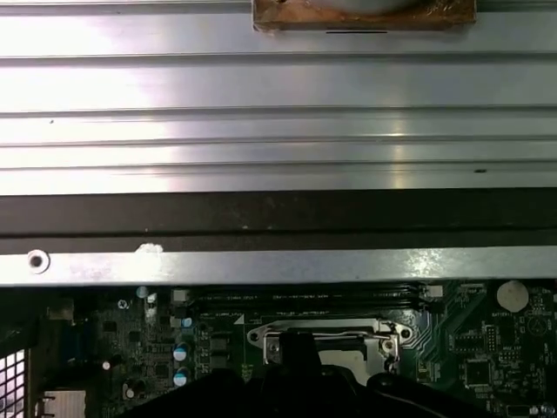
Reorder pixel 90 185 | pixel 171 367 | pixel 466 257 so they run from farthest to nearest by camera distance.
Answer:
pixel 90 185 > pixel 171 367 > pixel 466 257

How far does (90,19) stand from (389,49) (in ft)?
0.716

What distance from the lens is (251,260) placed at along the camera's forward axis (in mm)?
68

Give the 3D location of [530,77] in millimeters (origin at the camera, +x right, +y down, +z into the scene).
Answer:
(185, -98, 249)

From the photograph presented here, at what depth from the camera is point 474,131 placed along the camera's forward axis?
0.820 ft

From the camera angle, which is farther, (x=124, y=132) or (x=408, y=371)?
(x=124, y=132)

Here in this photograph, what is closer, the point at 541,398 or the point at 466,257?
the point at 466,257

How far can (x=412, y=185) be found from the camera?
25.4cm

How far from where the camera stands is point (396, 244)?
0.068 meters

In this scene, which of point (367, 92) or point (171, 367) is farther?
point (367, 92)

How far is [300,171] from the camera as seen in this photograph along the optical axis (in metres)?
0.252

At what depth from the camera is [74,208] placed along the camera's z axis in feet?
0.223

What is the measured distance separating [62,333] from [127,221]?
0.180m

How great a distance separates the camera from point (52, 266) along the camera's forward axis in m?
0.069

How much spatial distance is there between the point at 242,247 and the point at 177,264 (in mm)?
13

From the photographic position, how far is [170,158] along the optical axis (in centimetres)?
24.8

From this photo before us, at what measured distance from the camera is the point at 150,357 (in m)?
0.213

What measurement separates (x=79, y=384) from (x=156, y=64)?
211 millimetres

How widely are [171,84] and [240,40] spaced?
5.9 centimetres

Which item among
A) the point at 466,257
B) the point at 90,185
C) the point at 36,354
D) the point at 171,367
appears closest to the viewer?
the point at 466,257

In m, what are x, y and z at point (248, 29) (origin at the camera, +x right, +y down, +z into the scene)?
(-0.021, -0.133, 0.249)

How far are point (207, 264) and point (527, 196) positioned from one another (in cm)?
6.5

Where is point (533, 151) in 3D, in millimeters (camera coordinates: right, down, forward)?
(190, -45, 252)
